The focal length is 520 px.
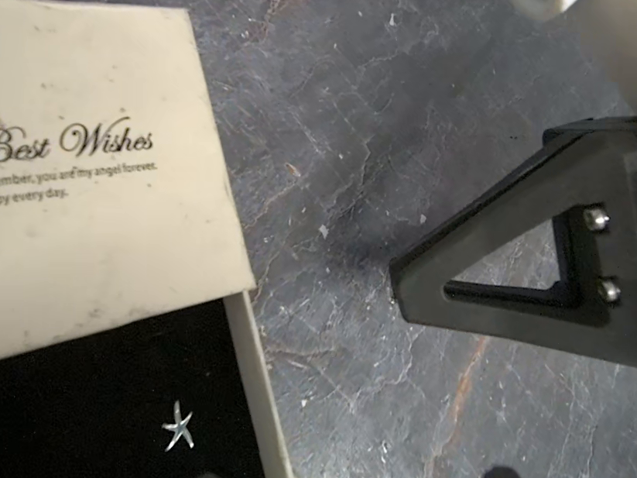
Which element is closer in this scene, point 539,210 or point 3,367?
point 3,367

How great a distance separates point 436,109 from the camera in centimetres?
25.2

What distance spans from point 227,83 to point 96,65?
6.6 centimetres

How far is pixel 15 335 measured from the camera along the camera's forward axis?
0.374ft

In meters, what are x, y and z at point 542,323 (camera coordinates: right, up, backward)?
(0.072, -0.025, -0.163)

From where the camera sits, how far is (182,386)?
0.144 meters

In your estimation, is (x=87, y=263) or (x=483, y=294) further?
(x=483, y=294)

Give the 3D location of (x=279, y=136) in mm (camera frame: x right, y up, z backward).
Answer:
(-14, 38, -201)

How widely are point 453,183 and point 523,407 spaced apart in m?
0.102

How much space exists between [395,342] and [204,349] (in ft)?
0.283

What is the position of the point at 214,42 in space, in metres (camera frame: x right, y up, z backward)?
(-0.039, 0.070, -0.196)

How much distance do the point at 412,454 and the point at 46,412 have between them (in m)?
0.130

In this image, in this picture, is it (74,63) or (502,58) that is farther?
(502,58)

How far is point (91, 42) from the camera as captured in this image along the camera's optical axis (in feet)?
0.444

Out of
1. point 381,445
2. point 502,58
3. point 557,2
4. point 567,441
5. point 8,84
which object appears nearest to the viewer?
point 8,84

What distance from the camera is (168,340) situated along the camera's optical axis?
0.145m

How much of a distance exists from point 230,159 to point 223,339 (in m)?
0.065

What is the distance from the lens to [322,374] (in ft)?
0.619

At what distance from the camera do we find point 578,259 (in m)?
0.164

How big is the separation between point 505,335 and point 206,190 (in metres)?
0.104

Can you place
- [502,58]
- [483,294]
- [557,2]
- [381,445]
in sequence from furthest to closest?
[502,58] → [381,445] → [483,294] → [557,2]

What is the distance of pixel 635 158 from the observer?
141 millimetres

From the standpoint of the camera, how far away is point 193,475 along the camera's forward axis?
0.140 m
